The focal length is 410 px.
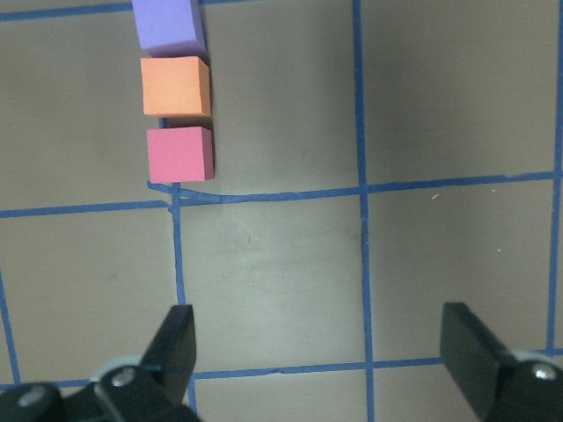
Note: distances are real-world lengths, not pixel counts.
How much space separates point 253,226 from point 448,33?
0.306 meters

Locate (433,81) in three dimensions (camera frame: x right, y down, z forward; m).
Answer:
(0.161, -0.143, 0.459)

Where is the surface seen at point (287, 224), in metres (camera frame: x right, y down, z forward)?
(-0.002, 0.018, 0.486)

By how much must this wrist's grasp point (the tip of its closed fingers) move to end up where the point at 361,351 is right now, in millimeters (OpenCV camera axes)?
(79, 138, 354)

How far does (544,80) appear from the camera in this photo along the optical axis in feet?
1.503

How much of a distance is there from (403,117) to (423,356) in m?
0.295

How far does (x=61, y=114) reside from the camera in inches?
18.34

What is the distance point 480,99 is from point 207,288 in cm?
38.6

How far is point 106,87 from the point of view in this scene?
0.460 meters

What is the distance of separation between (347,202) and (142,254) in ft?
0.823

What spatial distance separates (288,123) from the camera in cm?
46.7

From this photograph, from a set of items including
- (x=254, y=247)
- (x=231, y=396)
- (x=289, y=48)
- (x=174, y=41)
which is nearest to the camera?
(x=174, y=41)

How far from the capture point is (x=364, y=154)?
0.473 meters

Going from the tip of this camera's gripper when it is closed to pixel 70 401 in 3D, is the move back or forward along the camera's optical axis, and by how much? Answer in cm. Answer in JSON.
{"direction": "back", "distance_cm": 6.1}

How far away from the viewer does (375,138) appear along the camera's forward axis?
47.0cm

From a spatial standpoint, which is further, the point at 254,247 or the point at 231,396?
the point at 231,396

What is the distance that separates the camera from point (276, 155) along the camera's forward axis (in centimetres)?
47.3

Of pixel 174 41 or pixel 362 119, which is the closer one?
pixel 174 41

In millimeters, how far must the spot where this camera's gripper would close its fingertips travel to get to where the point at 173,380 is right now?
62

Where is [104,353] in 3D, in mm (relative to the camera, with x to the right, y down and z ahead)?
(-231, 181, 514)

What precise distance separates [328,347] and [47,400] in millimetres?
453

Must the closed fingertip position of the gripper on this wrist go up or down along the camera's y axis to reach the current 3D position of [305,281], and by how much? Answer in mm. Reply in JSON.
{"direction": "down", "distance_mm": 49}

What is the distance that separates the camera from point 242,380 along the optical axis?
20.47 inches

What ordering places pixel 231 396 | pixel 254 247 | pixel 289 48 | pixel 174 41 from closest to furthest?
pixel 174 41 < pixel 289 48 < pixel 254 247 < pixel 231 396

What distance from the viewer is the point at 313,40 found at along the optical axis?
0.452m

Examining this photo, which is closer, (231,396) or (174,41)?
(174,41)

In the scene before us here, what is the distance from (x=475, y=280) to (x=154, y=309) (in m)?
0.392
